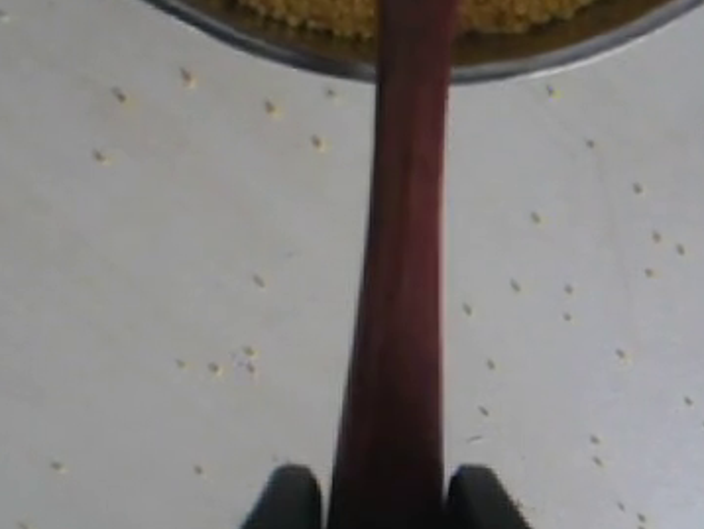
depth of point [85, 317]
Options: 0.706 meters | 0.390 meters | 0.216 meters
0.216 meters

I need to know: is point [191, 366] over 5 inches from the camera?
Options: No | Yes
Yes

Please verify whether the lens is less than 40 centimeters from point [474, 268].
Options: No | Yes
Yes

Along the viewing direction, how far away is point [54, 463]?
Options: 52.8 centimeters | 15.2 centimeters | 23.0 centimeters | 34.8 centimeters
23.0 centimeters

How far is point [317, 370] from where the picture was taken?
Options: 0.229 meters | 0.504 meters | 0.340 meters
0.229 meters

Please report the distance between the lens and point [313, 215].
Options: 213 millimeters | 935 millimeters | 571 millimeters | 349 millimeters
213 millimeters

